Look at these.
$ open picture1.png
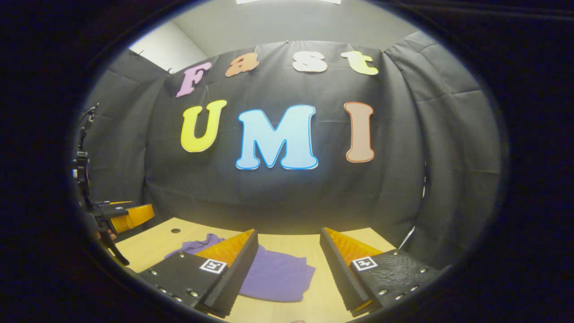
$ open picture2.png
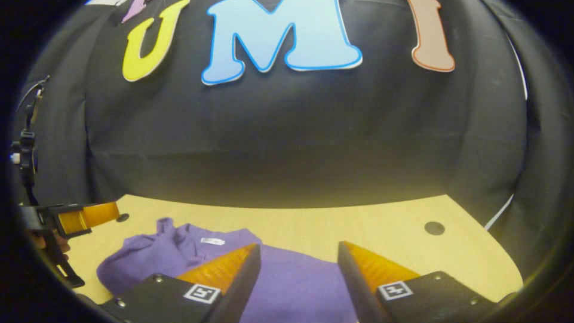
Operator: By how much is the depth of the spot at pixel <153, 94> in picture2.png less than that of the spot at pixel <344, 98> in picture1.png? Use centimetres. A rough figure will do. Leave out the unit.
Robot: 18
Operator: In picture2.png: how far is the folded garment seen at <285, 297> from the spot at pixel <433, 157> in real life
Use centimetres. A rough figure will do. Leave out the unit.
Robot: 45
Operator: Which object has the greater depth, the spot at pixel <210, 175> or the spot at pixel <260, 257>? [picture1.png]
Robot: spot at pixel <210, 175>
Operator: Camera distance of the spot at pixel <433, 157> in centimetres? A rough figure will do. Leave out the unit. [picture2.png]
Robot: 36
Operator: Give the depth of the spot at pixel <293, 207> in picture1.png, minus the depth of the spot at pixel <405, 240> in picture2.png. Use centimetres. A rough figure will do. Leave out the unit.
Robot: 28
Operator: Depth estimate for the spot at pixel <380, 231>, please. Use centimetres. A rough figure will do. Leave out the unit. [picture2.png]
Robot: 32
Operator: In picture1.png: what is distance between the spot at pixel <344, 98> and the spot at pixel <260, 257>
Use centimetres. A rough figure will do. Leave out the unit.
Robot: 82
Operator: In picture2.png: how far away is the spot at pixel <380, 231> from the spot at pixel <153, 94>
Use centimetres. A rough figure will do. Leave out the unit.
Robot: 66
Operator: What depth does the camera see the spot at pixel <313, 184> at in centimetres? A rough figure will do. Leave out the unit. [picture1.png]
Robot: 57
